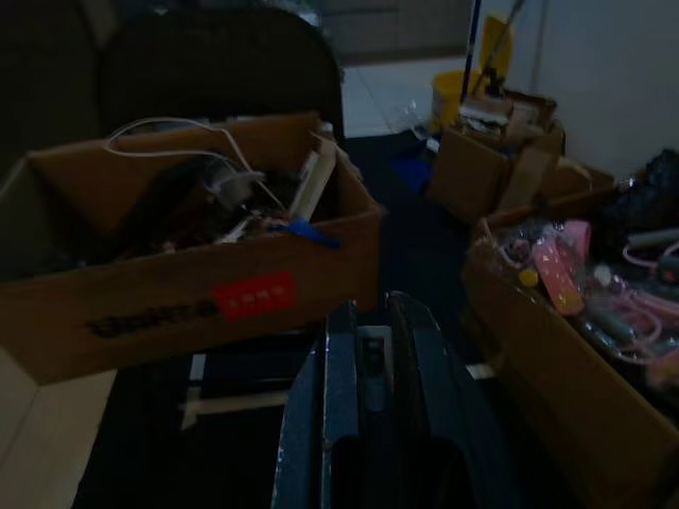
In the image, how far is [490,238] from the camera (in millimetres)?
798

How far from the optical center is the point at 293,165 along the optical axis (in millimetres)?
781

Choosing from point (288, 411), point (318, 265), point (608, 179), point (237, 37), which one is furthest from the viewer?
point (608, 179)

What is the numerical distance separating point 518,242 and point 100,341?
26.17 inches

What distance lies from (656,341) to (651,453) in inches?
5.90

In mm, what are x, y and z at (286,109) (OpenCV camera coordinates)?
(-93, -242, 761)

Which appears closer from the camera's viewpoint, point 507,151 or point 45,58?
point 45,58

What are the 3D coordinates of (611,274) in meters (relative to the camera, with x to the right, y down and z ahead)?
(0.472, 0.046, 0.751)

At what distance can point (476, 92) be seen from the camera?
5.023 ft

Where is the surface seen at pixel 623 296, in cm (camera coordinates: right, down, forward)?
(46.0, 7.9, 70.2)

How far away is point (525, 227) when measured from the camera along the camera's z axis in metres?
0.790

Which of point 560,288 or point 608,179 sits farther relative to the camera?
point 608,179

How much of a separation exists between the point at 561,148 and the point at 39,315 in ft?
4.238

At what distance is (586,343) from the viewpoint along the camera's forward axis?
0.648 metres

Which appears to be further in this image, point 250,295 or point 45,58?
point 45,58

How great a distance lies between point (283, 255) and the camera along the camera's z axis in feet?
1.711

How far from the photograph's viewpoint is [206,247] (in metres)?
0.488

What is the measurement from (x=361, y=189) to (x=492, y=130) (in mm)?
794

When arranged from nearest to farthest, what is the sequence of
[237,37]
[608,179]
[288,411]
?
[288,411] → [237,37] → [608,179]

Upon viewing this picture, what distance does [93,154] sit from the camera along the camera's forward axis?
27.54 inches

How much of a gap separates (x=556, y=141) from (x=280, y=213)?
92.9cm

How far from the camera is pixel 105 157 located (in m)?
0.706

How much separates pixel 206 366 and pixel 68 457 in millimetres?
324
